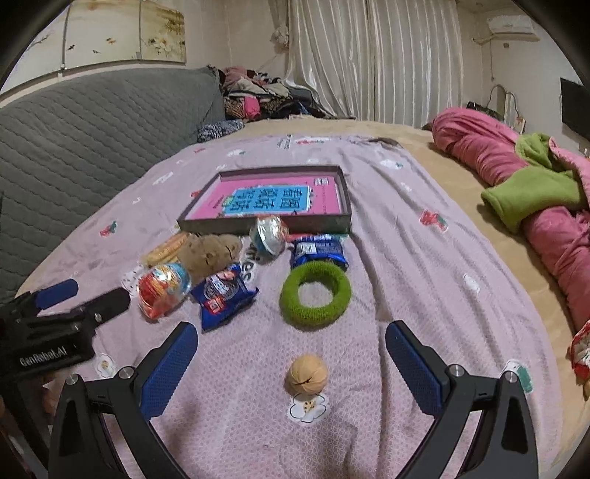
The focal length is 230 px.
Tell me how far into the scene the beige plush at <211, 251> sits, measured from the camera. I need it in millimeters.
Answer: About 262 millimeters
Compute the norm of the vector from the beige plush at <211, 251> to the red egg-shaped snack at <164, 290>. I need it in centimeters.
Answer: About 7.4 centimeters
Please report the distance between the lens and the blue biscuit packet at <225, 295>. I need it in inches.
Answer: About 9.1 inches
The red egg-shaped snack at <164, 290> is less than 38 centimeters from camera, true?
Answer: Yes
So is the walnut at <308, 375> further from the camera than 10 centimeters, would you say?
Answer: Yes
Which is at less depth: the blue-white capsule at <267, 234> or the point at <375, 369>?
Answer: The point at <375, 369>
